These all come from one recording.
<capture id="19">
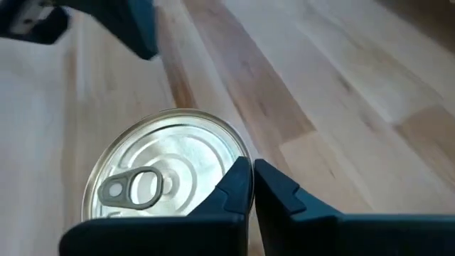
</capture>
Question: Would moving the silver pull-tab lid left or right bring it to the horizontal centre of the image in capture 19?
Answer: right

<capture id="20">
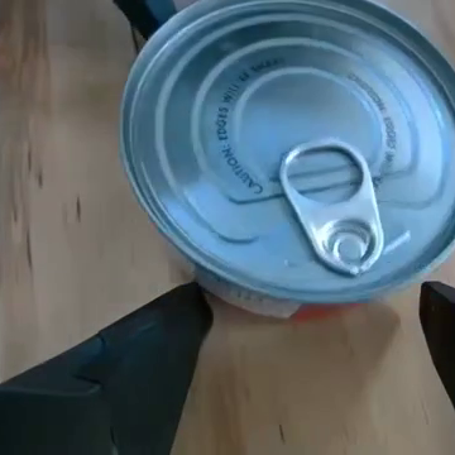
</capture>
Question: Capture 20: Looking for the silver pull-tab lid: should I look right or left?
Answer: right

